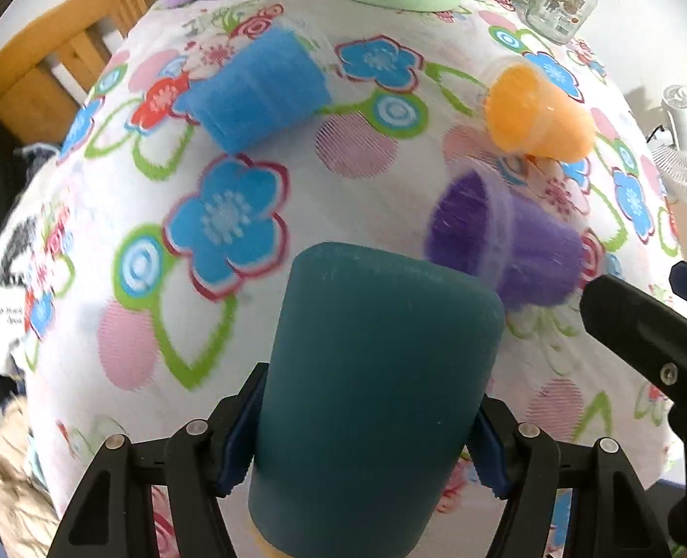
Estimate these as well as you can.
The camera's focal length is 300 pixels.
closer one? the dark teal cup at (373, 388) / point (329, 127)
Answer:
dark teal cup at (373, 388)
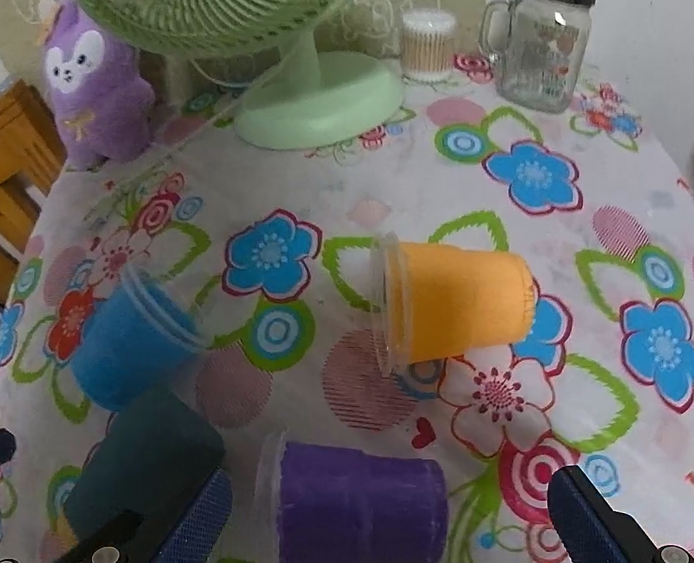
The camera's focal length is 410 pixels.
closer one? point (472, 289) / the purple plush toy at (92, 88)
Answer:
point (472, 289)
